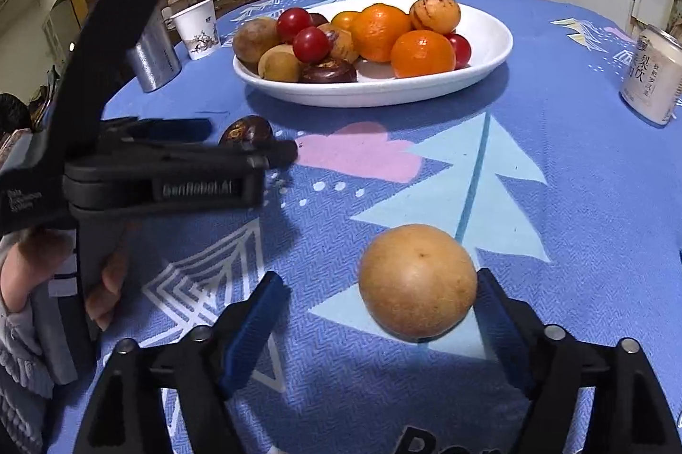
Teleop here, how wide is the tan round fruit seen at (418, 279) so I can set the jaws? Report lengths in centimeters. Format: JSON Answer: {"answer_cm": 4.1}
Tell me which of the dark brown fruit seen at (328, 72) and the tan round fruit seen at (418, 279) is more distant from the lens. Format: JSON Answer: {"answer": "dark brown fruit"}
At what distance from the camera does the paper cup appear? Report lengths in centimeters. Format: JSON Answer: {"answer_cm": 30.1}
